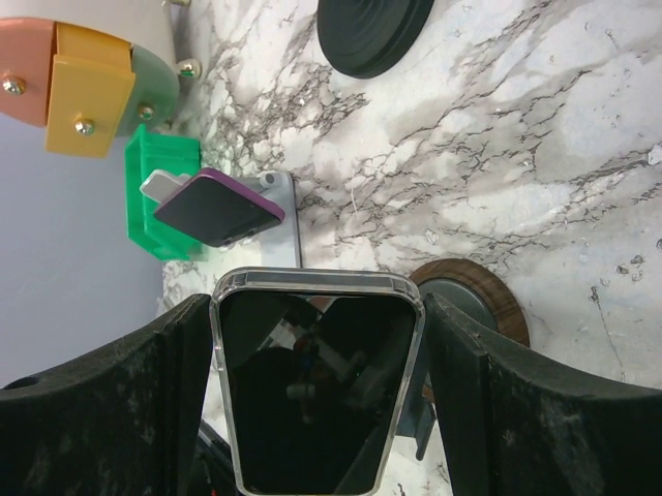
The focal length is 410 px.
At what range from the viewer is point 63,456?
0.062 metres

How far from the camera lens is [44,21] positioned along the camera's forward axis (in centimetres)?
43.0

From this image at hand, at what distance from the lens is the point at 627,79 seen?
17.6 centimetres

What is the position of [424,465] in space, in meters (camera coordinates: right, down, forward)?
(0.061, 0.145, 0.271)

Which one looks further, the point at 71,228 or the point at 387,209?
the point at 71,228

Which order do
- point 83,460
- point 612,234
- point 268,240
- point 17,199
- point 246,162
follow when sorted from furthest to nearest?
point 17,199, point 246,162, point 268,240, point 612,234, point 83,460

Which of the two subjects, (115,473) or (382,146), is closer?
(115,473)

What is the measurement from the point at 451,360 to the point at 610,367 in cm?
13.0

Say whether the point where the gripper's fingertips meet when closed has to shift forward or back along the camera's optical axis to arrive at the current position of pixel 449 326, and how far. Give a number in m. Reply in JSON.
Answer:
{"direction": "back", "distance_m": 0.043}

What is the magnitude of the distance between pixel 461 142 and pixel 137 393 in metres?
0.219

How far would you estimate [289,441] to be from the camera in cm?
15.2

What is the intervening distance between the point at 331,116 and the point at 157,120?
39.7 centimetres

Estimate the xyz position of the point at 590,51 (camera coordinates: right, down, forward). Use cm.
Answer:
(11.9, -9.3, 18.6)

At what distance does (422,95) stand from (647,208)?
146 millimetres

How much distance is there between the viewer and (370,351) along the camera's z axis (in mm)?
136

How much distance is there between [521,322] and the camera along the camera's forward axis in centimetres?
21.4

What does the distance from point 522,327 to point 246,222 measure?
0.710 ft

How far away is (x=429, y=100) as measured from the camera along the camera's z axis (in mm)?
259

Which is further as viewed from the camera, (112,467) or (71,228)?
(71,228)

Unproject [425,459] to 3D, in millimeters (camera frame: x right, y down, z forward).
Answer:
(62, 140, 271)

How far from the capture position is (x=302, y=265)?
380 mm

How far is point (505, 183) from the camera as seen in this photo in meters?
0.221

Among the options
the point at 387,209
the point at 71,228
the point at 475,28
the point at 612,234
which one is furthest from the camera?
the point at 71,228

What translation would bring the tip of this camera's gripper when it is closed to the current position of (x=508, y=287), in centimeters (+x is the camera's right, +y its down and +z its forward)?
(10.1, 0.1, 7.3)

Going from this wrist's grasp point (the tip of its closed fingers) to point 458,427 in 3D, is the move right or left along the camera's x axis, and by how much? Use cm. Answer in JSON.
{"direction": "right", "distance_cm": 3.6}

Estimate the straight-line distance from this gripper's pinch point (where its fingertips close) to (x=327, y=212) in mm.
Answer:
205

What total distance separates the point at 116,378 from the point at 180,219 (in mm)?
308
